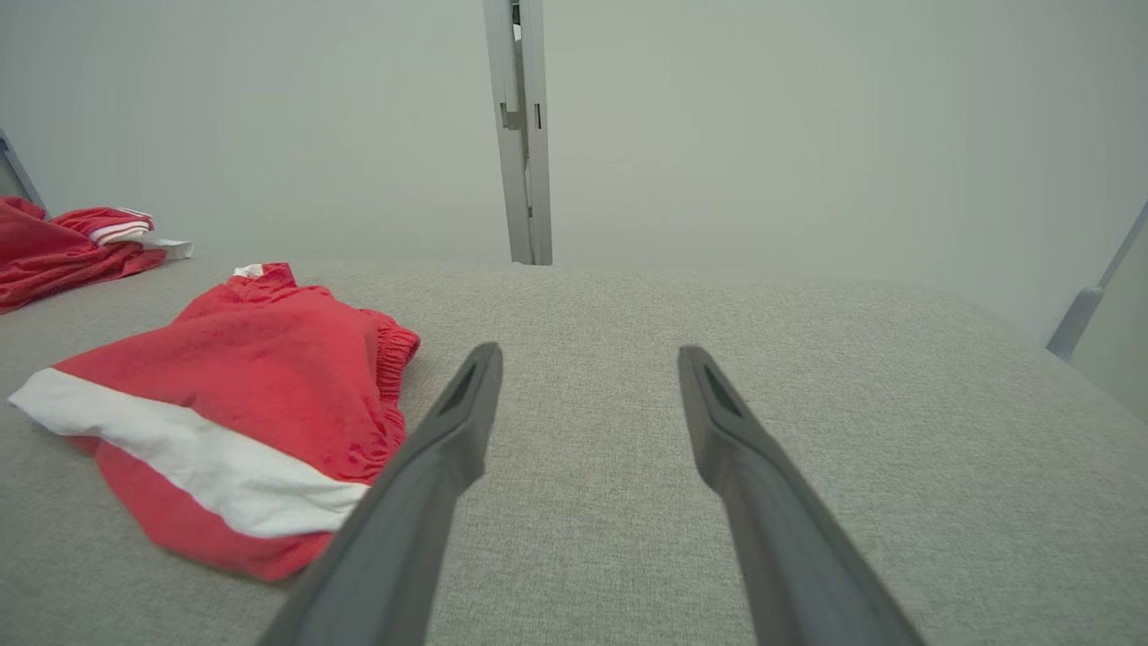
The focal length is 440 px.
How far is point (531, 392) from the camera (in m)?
0.286
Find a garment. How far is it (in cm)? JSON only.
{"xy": [233, 415], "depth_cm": 20.4}
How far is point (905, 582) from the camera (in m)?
0.186
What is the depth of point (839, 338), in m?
0.344
